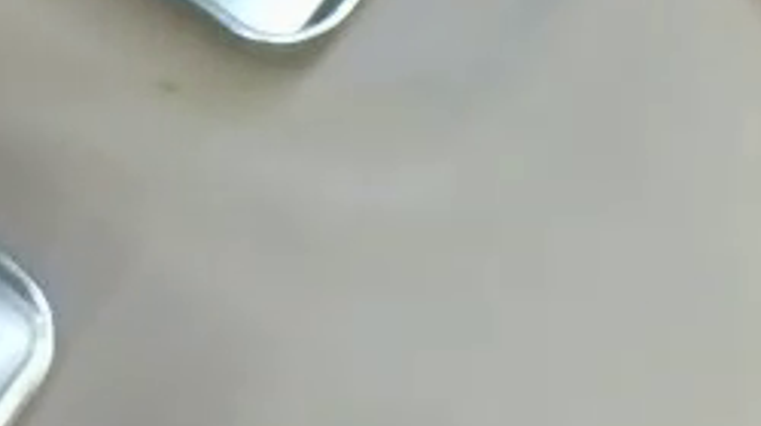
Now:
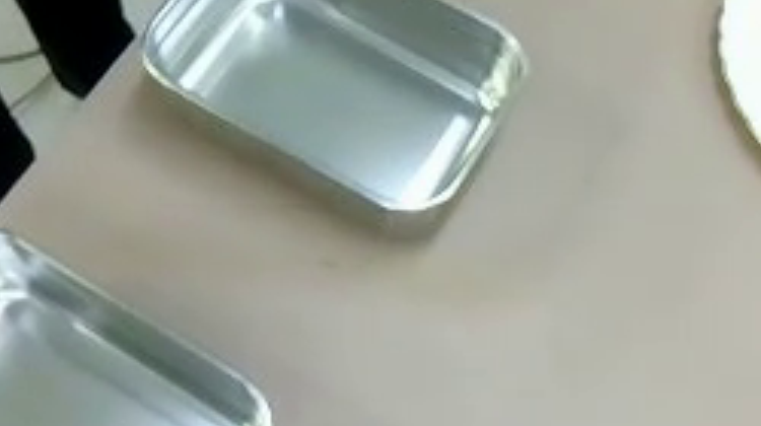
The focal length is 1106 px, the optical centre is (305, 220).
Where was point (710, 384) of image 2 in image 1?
[660, 299]
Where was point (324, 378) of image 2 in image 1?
[150, 245]
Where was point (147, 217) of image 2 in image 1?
out of view
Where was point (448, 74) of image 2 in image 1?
out of view
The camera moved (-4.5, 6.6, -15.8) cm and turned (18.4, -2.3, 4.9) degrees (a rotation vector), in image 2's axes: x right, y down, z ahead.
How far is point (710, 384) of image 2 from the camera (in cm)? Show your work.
Same point in image 1: (660, 299)
Lens distortion: too large to triangulate
Estimated depth ≈ 55.3 cm
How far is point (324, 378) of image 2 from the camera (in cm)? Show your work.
Same point in image 1: (150, 245)
Lens distortion: small
With the camera's turn undone = (150, 245) rotated by (-18.4, 2.3, -4.9) degrees = (206, 627)
Parallax in y = 627 - 378 = 249 px
Pixels from centre = 627 - 220 = 407 px
Depth = (focal length × move down - pixels from centre × move ahead) / parallax = (1106 × 6.6 - 407 × (-15.8)) / 249 = (7299.6 - (-6430.6)) / 249 = 13730.2 / 249 = 55.1 cm
